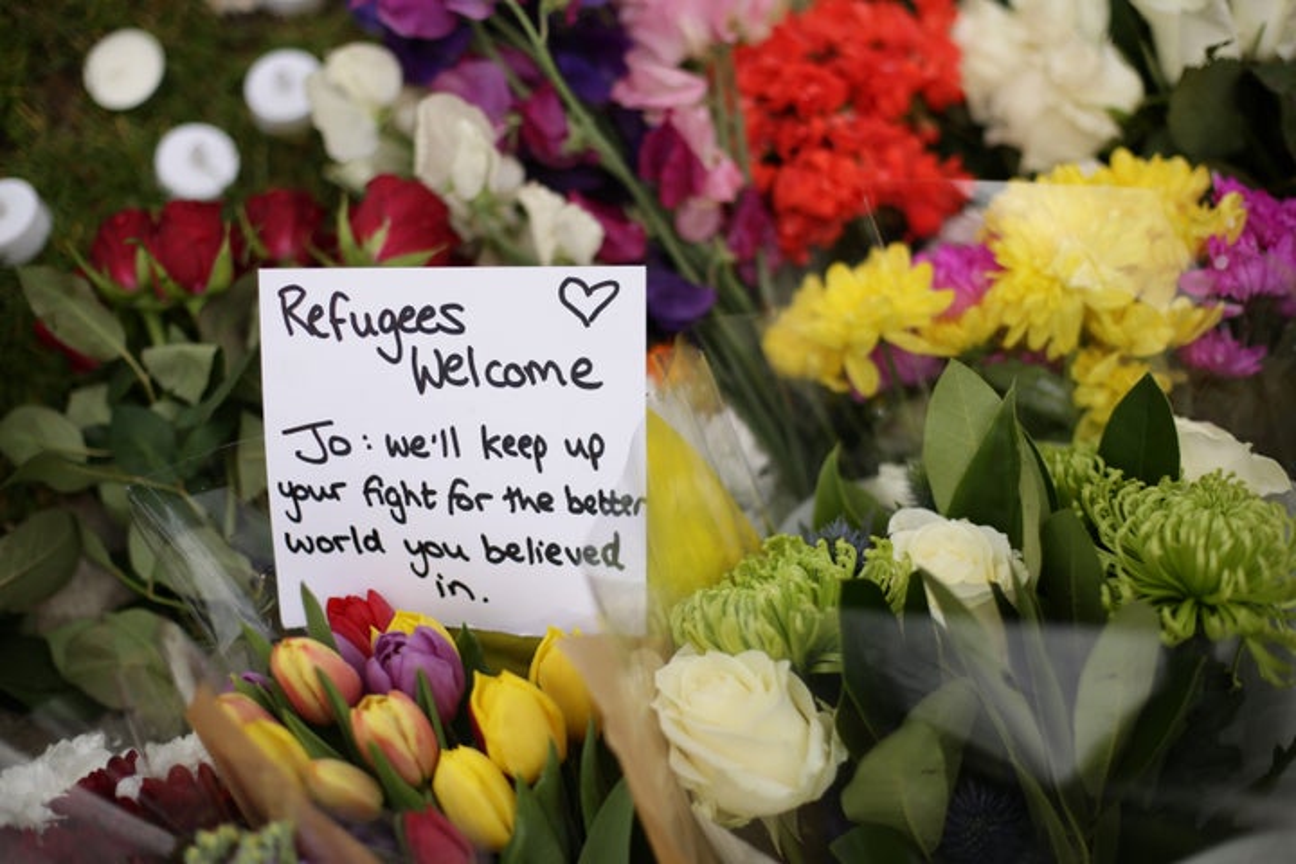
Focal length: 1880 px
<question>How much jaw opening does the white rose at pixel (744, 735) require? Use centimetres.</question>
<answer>6.4</answer>
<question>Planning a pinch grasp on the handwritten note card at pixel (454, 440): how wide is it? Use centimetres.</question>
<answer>14.4</answer>
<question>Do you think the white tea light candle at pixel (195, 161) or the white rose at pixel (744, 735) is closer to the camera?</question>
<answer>white rose</answer>
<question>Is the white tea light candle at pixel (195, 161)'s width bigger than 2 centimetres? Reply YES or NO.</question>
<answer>YES</answer>
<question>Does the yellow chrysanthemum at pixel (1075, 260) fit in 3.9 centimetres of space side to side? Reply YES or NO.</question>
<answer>NO</answer>
